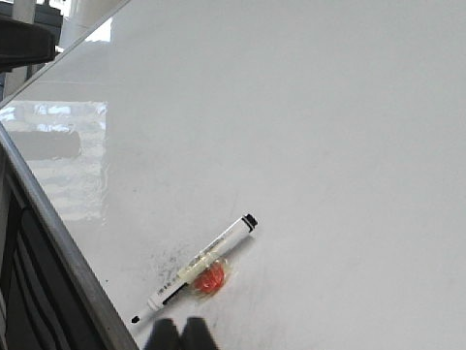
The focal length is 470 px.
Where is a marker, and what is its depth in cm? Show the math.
Location: (244, 225)
Edge pixels: (149, 306), (253, 218)
Apparent span = sqrt((253 - 149)**2 + (306 - 218)**2) = 136 px
Actual span ~ 12.2 cm
Distance from the camera = focal length * actual span / apparent span = 470 * 12.2 / 136 = 42.2 cm
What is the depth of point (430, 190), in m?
0.361
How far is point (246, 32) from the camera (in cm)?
63.3
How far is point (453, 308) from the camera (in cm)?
30.4
